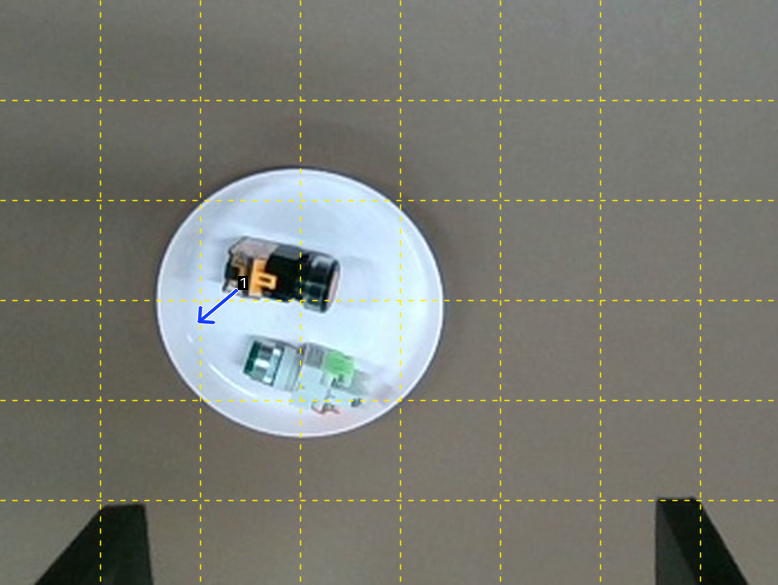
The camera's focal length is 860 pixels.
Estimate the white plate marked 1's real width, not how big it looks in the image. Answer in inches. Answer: 7
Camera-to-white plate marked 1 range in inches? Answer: 22
